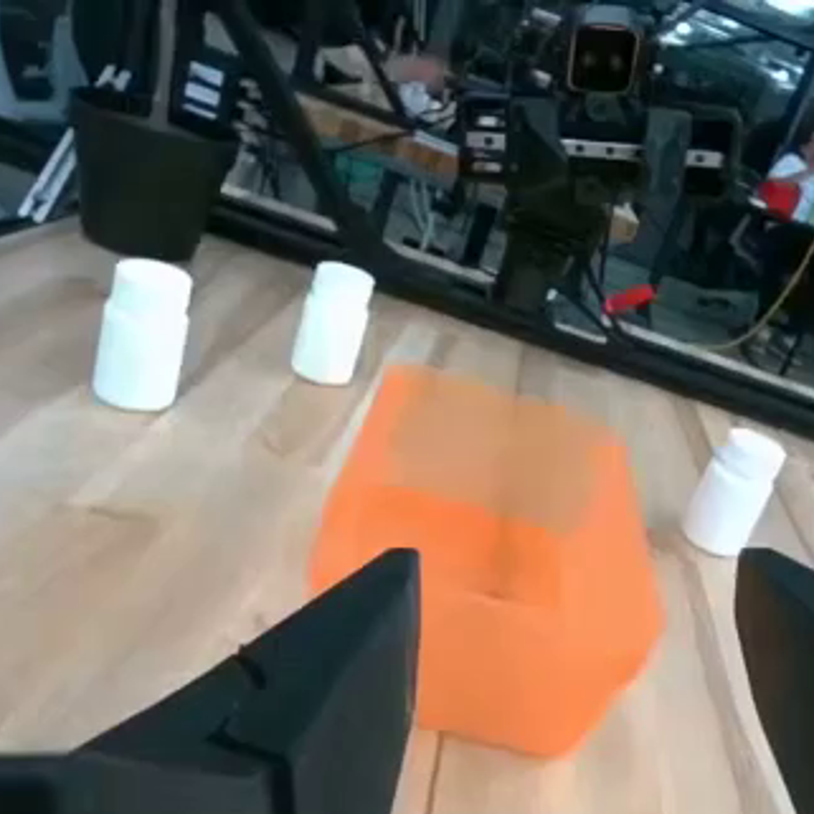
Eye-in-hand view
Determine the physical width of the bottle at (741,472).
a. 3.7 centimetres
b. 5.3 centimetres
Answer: a
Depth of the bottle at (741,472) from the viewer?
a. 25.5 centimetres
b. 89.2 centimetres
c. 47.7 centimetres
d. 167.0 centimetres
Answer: c
